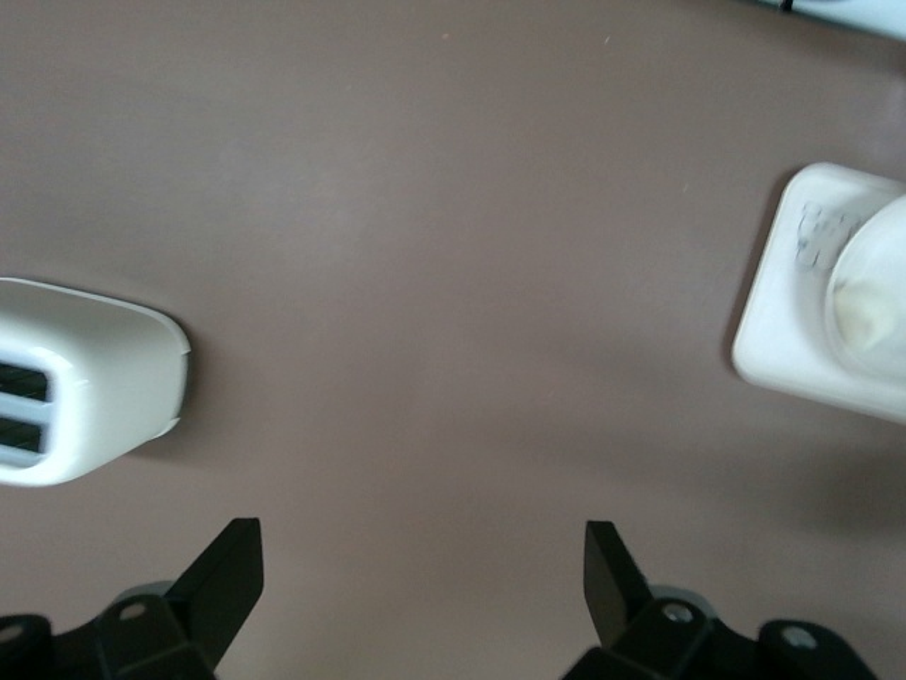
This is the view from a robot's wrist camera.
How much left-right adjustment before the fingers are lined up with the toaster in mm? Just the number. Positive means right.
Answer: -273
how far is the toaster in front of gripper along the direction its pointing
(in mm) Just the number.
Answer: 250
